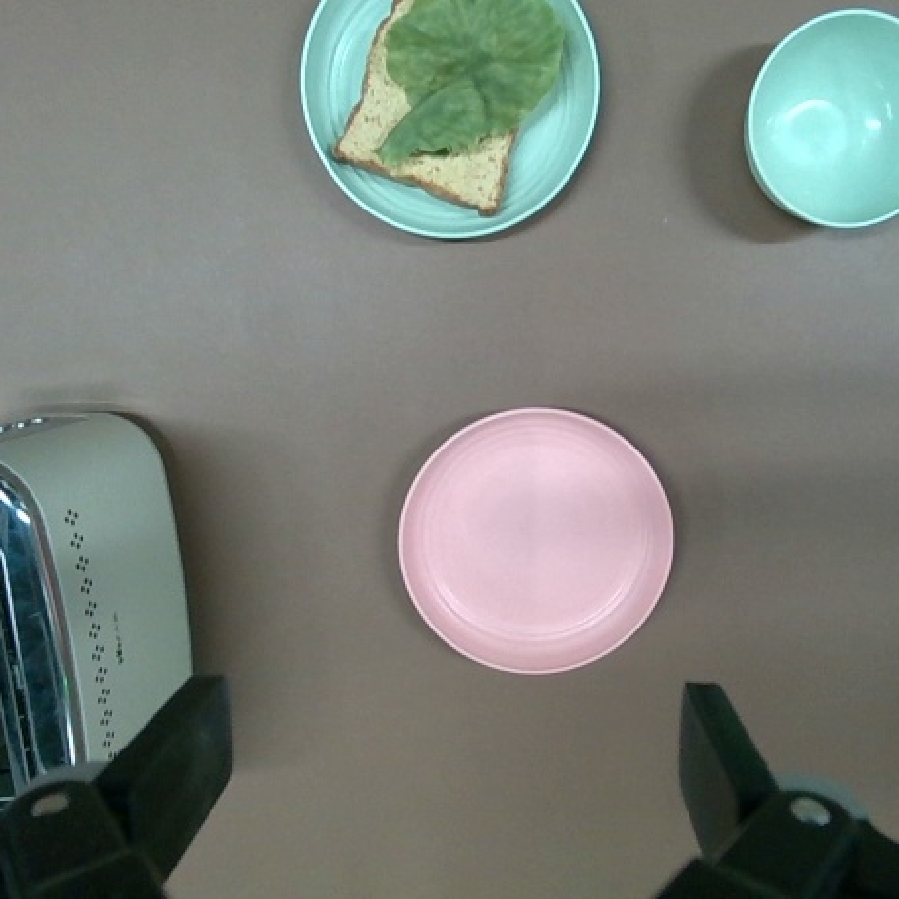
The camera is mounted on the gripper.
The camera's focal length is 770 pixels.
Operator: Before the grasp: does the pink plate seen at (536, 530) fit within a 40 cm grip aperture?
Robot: Yes
